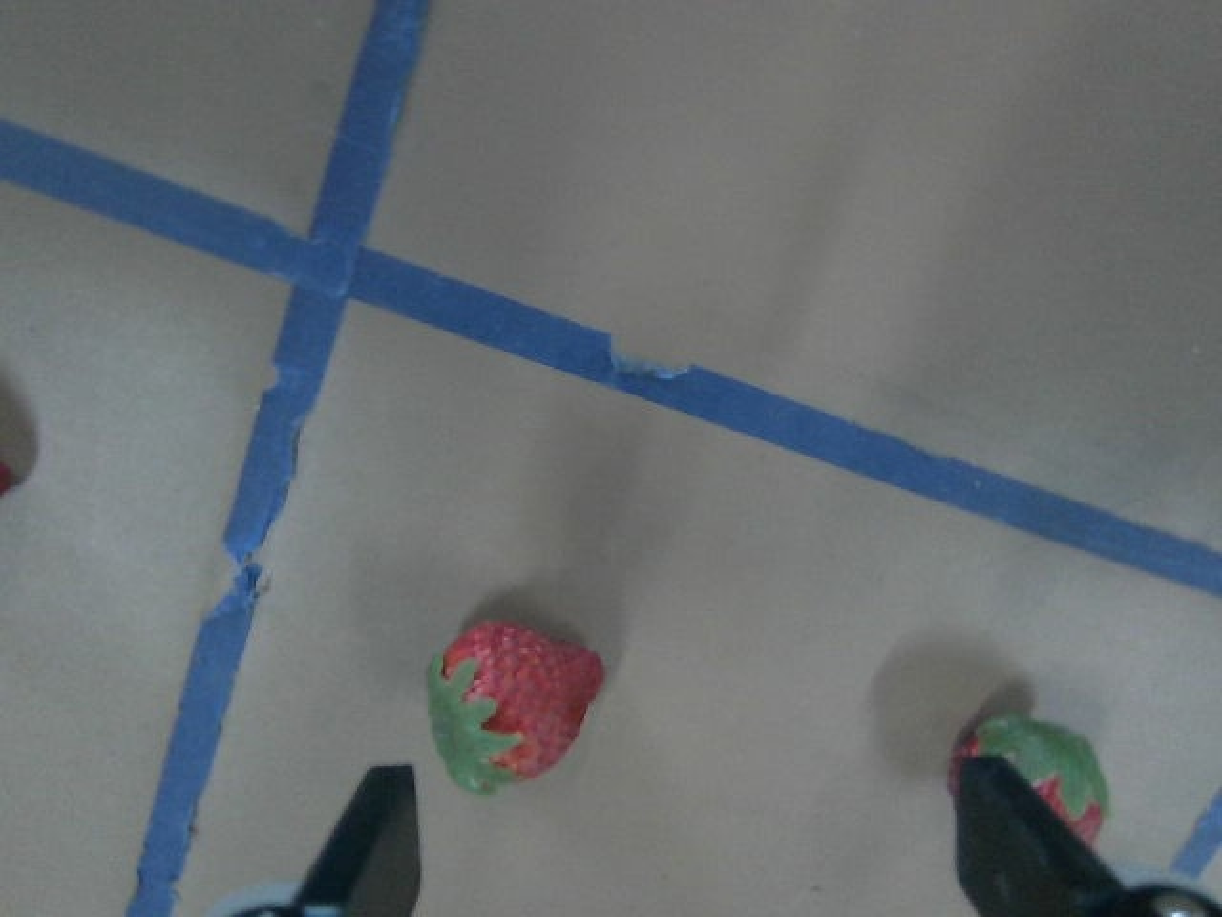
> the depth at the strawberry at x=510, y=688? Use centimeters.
That's 16.7 cm.
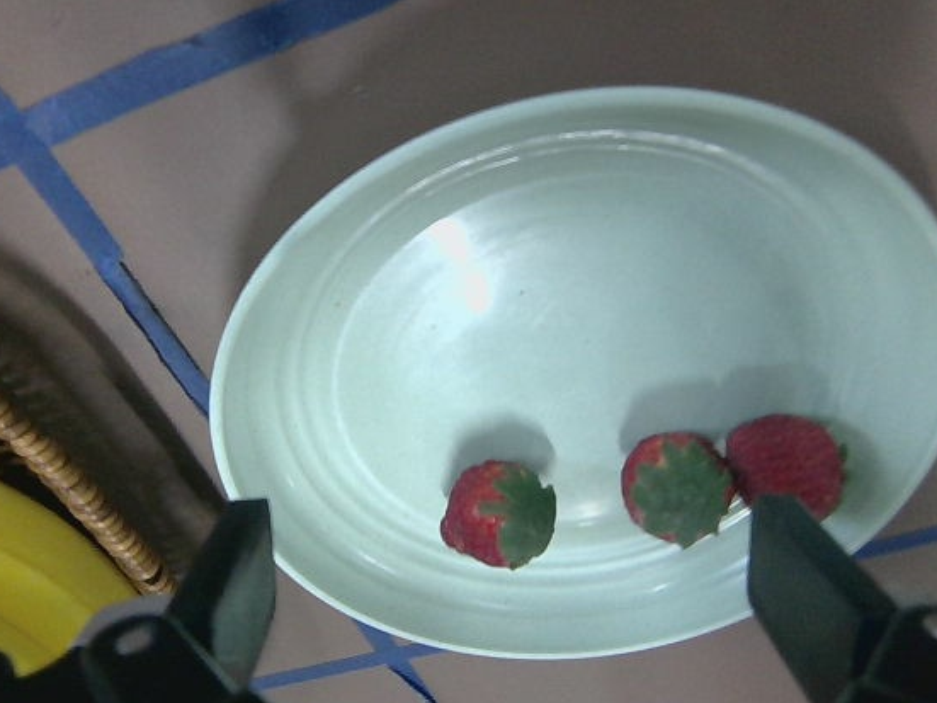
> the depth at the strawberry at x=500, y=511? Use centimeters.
That's 23.4 cm.
